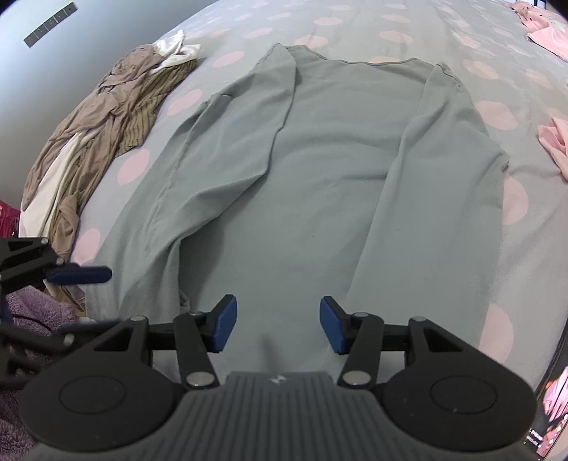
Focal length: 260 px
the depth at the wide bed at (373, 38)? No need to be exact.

~38 centimetres

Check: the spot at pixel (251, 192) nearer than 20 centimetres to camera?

nope

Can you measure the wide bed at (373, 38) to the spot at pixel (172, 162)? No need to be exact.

~44 centimetres

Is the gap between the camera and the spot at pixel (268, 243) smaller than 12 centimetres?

nope

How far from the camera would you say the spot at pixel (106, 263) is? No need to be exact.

~29 centimetres

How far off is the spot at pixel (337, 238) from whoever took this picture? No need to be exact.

~22 centimetres

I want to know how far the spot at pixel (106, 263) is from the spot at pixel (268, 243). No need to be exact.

~23 centimetres

